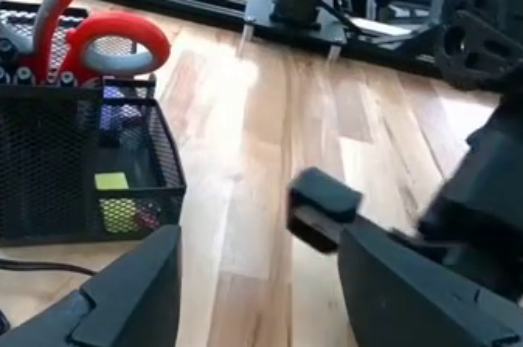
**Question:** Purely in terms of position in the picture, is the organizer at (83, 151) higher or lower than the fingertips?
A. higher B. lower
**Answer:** A

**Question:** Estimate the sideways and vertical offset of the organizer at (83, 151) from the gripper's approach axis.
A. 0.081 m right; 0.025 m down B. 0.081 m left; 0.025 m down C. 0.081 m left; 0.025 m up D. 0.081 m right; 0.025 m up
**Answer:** B

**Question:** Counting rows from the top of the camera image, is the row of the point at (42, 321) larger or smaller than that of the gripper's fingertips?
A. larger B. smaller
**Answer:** A

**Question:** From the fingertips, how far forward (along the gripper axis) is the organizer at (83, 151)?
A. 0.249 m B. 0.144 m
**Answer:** B

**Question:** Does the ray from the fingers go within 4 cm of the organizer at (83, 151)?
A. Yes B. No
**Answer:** B

